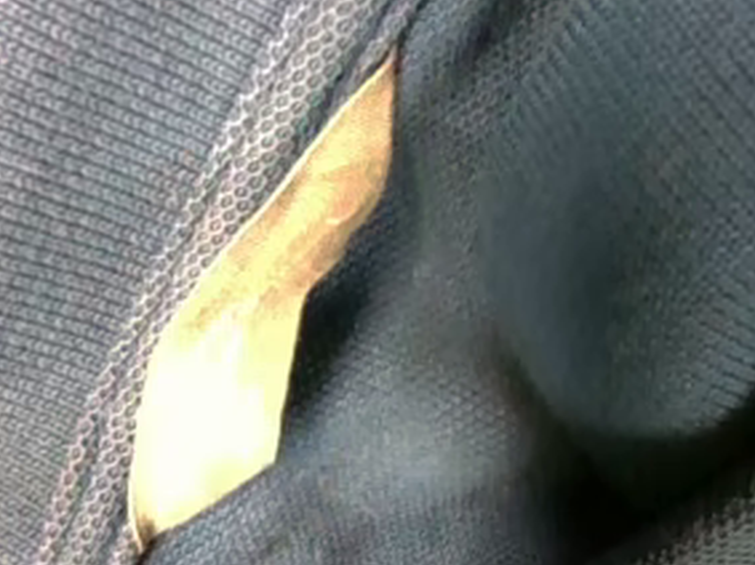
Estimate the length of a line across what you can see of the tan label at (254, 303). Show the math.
Actual size ≈ 4.3 cm
Edge pixels: (162, 530), (328, 122)
Apparent size = √((328 - 162)² + (530 - 122)²) = 440 px
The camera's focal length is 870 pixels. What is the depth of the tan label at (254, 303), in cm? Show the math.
Distance = focal length × actual size / apparent size = 870 × 4.3 / 440 = 8.5 cm
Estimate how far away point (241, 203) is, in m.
0.080
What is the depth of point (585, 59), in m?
0.078
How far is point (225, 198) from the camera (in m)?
0.080
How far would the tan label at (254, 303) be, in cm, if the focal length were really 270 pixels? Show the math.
Distance = focal length × actual size / apparent size = 270 × 4.3 / 440 = 2.6 cm
